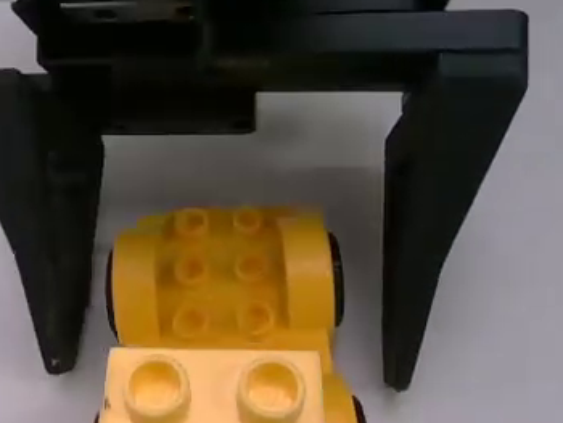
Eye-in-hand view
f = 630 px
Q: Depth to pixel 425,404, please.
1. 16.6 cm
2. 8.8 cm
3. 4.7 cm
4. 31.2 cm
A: 1
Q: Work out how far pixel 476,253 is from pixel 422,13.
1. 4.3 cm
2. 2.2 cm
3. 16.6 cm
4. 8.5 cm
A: 4
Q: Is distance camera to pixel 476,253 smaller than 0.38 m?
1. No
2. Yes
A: 2
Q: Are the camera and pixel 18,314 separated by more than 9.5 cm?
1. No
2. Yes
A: 2
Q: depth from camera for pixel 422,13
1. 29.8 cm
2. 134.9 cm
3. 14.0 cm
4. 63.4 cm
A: 3
